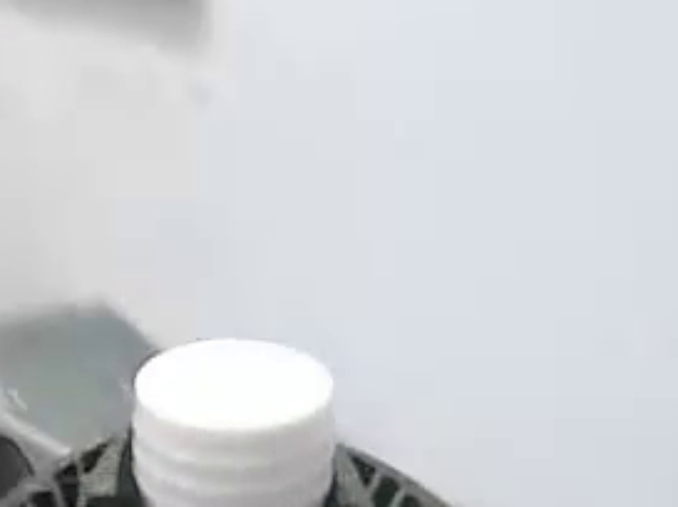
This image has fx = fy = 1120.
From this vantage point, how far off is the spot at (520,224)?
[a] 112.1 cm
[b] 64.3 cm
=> [b]
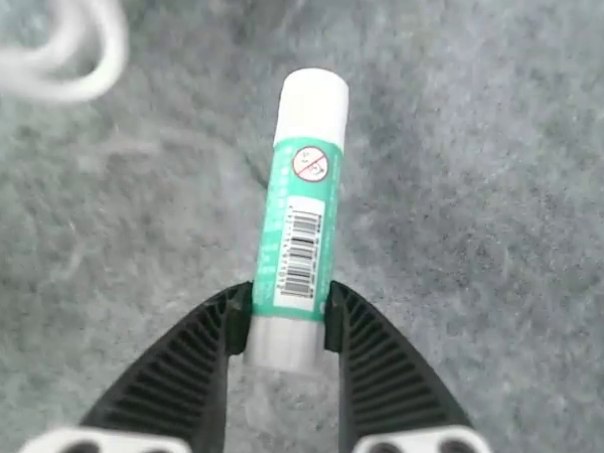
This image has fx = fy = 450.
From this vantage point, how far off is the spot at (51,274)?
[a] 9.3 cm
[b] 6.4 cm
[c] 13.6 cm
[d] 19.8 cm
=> [d]
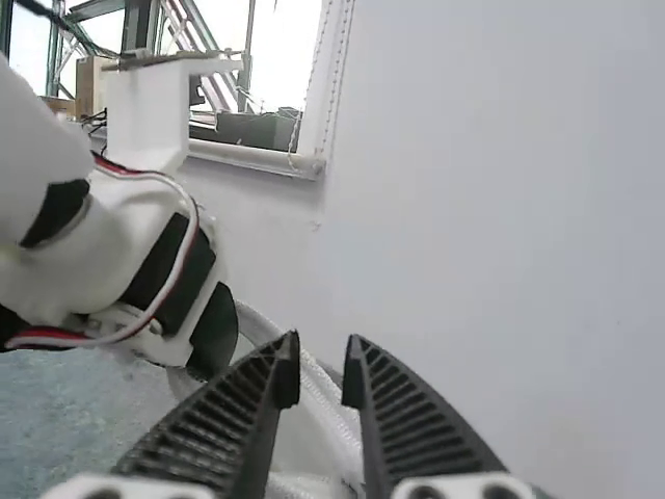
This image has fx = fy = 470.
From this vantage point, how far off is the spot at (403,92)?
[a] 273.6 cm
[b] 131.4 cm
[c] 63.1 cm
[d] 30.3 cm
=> [c]
